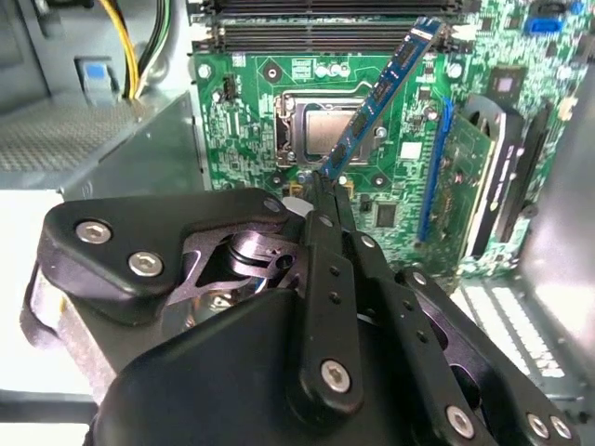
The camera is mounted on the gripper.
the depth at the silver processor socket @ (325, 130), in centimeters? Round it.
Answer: About 25 cm
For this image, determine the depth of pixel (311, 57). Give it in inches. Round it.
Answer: About 9 in
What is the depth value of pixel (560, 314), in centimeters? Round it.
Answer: About 25 cm
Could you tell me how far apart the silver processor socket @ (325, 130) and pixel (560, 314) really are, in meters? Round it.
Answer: About 0.21 m
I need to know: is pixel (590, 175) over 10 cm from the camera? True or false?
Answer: True
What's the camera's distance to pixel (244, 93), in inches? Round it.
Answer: About 10 in
